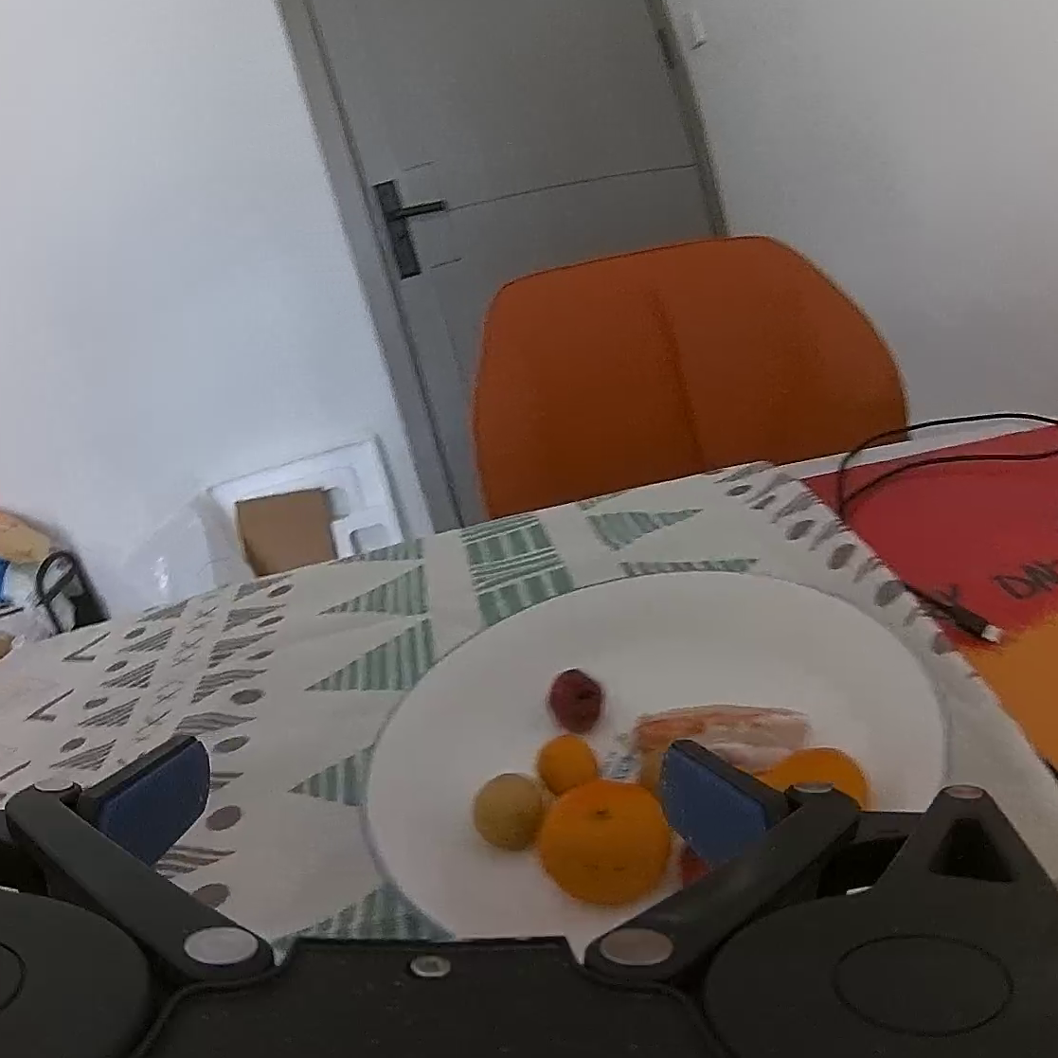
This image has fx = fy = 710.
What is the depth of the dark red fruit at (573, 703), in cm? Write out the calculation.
Physical span: about 2.3 cm
Opposite edges: (560, 725), (591, 677)
Span in the image = sqrt((591 - 560)^2 + (725 - 677)^2) = 57 px
Depth = focal length * physical span / span in the image = 710 * 2.3 / 57 = 28.6 cm
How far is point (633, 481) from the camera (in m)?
0.701
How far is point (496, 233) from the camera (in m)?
1.468
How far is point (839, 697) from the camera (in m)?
0.230
